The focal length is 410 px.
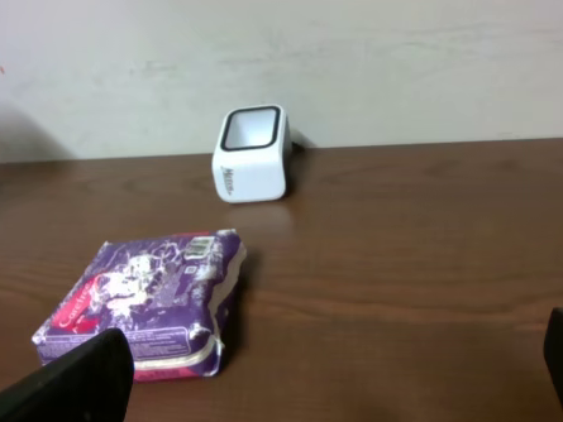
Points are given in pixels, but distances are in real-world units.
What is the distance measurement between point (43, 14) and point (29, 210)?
0.966 feet

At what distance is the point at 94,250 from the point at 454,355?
15.85 inches

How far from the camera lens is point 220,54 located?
1.968 ft

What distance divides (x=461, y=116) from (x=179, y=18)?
16.50 inches

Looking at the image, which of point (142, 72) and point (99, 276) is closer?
point (99, 276)

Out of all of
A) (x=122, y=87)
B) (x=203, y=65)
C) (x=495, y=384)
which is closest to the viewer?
(x=495, y=384)

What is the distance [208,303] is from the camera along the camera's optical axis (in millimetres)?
302

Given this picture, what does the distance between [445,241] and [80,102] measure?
63.0 cm

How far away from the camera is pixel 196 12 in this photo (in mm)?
577

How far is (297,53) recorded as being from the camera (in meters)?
0.567

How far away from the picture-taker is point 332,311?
1.106 ft

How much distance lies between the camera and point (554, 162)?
467 millimetres

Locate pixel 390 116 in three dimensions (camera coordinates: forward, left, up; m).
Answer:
(0.575, -0.157, 0.136)

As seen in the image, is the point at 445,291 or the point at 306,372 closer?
the point at 306,372

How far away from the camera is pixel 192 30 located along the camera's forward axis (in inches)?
23.37

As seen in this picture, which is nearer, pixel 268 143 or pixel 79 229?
pixel 268 143

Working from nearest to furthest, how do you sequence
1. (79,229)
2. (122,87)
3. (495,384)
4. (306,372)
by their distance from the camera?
(495,384) < (306,372) < (79,229) < (122,87)

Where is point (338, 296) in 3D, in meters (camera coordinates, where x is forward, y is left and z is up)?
(0.351, -0.050, -0.073)

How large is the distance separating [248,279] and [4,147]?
2.204 feet

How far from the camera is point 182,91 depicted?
651 millimetres

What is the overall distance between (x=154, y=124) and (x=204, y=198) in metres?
0.216

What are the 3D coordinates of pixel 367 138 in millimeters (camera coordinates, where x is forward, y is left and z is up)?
(603, -130, 109)

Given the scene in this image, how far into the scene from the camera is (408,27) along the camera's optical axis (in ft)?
1.660
